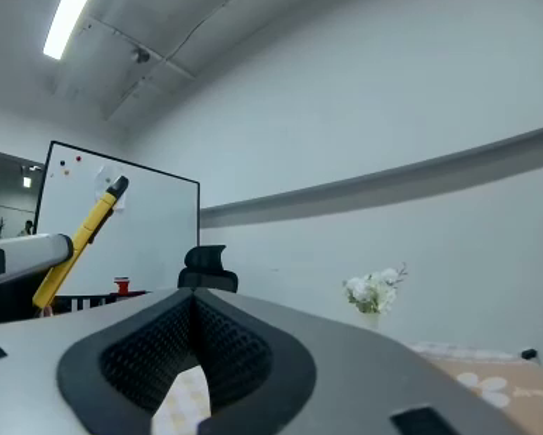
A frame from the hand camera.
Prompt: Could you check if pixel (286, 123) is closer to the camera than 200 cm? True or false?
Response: True

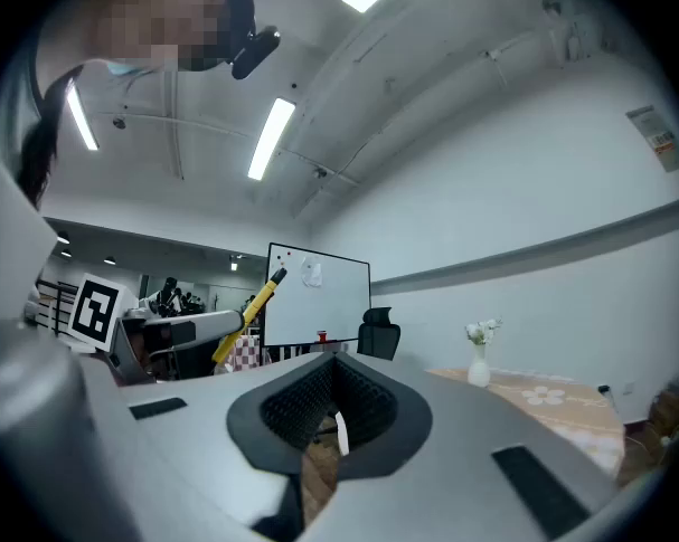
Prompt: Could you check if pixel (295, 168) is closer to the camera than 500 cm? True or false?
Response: True

